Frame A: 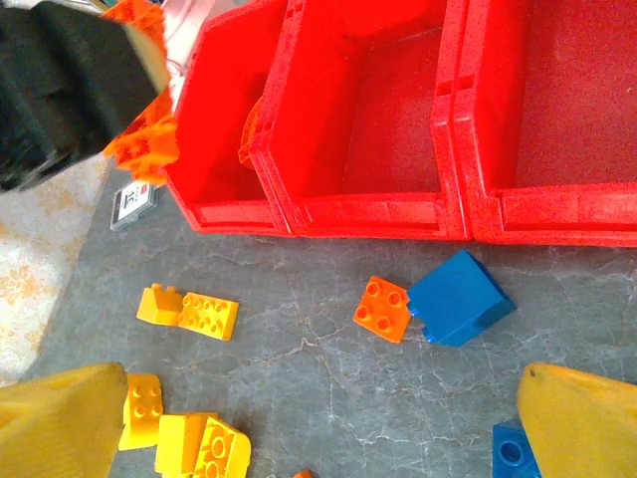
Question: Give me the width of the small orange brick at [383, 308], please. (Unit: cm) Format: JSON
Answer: {"result_cm": 3.3}

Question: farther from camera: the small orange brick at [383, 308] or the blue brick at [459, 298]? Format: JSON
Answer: {"result": "small orange brick"}

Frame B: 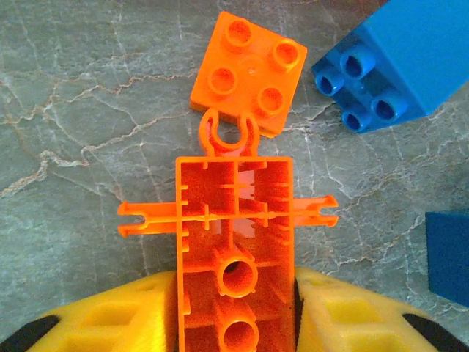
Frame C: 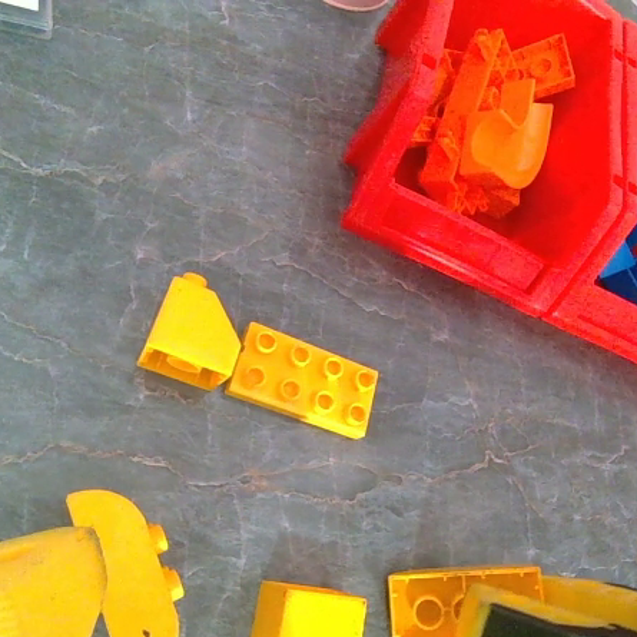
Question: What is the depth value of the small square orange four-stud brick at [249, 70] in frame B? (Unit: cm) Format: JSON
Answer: {"result_cm": 9.2}

